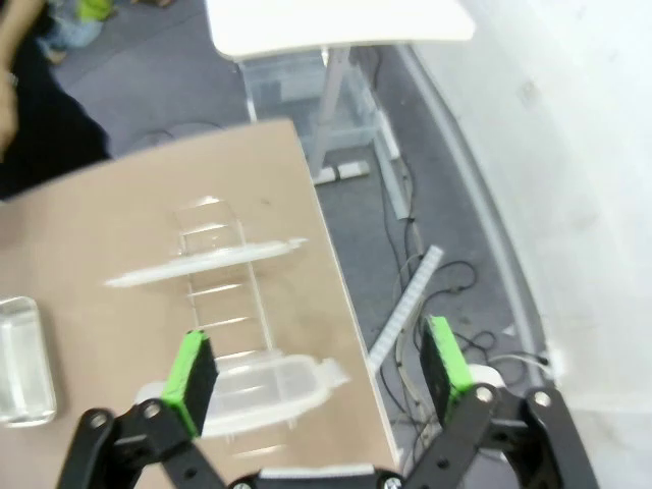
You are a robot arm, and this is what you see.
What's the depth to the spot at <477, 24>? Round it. ~4 feet
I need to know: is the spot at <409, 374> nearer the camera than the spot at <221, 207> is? no
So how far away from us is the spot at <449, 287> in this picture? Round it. ~5 feet
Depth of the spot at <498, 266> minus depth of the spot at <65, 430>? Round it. ~4 feet
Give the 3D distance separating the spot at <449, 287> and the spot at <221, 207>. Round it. ~4 feet
